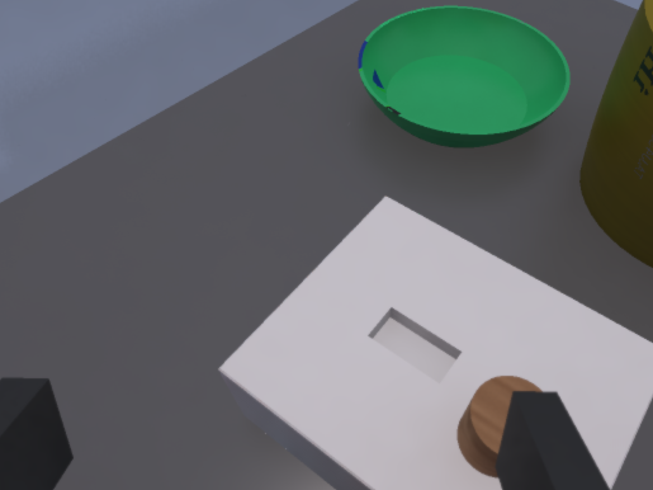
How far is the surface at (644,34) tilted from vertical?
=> 0°.
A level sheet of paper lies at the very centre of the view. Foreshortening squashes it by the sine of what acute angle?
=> 53°.
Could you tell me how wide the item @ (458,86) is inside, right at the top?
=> 0.093 meters.
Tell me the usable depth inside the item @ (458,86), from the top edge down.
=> 0.018 meters.
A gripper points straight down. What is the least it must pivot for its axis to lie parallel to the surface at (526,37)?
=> 24°.
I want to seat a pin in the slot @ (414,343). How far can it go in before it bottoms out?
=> 0.006 meters.
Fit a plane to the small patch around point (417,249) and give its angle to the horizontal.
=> 0°.
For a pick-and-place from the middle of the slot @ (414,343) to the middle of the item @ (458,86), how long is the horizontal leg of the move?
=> 0.155 meters.
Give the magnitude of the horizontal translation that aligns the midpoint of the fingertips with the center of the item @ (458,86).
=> 0.192 meters.
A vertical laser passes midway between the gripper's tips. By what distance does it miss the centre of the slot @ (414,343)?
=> 0.042 meters.
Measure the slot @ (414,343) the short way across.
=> 0.011 meters.
